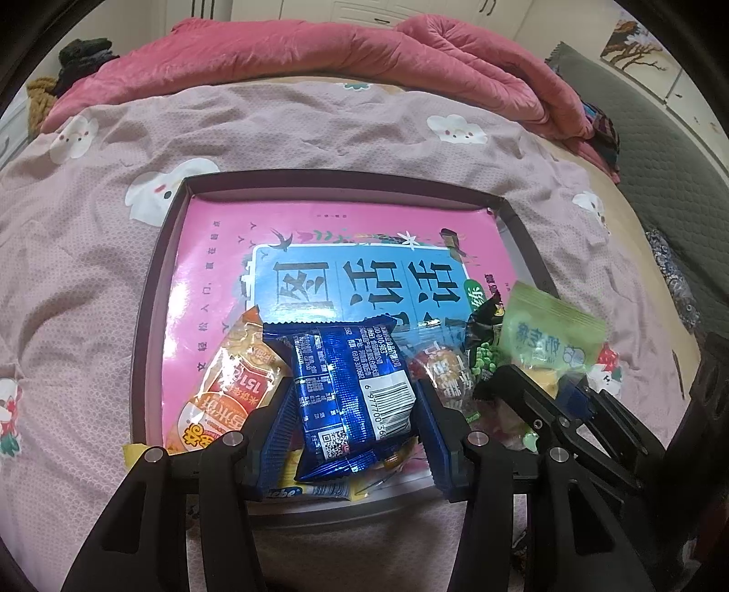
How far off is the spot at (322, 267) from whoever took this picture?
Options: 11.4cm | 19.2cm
19.2cm
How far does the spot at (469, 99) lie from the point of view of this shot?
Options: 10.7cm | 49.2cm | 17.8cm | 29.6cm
49.2cm
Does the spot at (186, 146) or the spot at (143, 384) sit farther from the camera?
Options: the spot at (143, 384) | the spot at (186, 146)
the spot at (186, 146)
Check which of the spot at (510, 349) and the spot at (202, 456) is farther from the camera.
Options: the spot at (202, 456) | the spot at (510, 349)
the spot at (510, 349)
